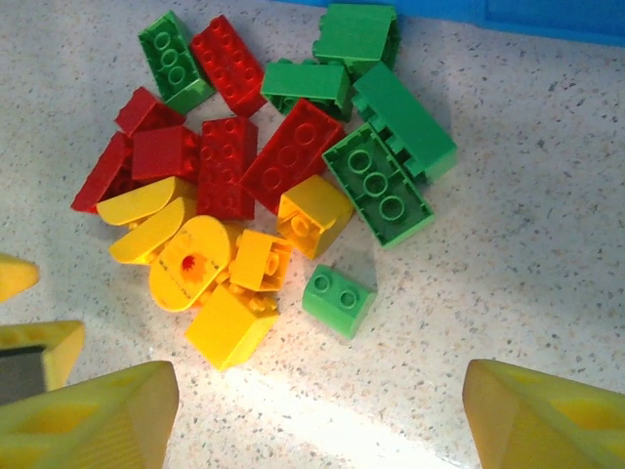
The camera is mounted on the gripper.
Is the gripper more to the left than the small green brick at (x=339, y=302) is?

yes

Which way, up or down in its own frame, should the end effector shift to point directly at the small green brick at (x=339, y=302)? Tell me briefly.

Move the gripper down.

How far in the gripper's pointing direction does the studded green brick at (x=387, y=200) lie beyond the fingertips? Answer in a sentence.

Moving straight along its axis, the tool tip reaches the level of the studded green brick at (x=387, y=200) after 4.9 inches.

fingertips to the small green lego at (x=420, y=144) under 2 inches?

no

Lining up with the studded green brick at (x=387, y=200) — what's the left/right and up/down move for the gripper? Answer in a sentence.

To center the studded green brick at (x=387, y=200) on the tool axis, the gripper moves 1.5 inches to the right and 0.0 inches up.

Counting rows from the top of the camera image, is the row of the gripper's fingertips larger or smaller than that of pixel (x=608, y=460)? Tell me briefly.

The row number is smaller for the gripper's fingertips.

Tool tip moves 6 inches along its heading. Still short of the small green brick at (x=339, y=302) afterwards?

no

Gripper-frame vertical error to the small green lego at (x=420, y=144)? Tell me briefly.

Move 1.2 inches up.

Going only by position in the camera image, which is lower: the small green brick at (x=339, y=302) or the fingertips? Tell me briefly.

In the camera image, the fingertips appear lower than the small green brick at (x=339, y=302).

